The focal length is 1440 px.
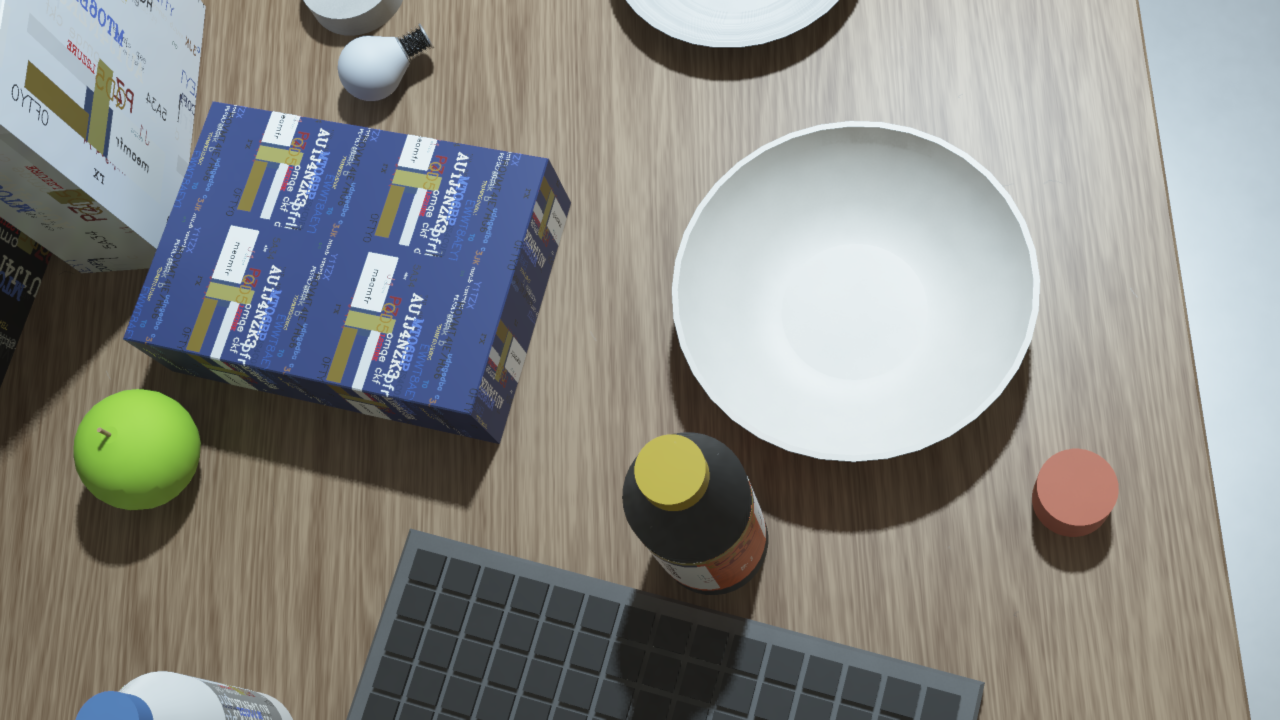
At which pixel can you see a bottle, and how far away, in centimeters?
(696,512), 61.2 centimeters

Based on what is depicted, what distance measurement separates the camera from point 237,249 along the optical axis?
77.2 centimetres

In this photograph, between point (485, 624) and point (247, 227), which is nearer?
point (485, 624)

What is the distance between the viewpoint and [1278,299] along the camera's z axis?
1.332 meters

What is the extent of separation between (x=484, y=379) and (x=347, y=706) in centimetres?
18.5

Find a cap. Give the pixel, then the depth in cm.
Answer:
[1074,492], 68.7 cm

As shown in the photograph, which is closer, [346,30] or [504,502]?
[504,502]

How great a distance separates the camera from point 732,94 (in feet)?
2.678

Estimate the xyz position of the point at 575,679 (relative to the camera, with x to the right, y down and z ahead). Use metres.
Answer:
(-0.032, 0.158, 0.710)

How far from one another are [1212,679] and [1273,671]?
630 mm

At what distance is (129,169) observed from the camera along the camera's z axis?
0.791 metres

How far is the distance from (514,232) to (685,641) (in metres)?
0.227

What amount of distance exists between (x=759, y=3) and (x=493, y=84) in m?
0.162

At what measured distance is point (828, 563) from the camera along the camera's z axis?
724mm

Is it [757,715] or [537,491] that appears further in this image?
[537,491]

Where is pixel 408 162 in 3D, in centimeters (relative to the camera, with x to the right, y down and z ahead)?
(-12.4, -10.6, 77.1)

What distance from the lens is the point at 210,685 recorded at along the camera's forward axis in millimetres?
675

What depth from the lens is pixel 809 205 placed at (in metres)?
0.774

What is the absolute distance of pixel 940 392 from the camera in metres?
0.728
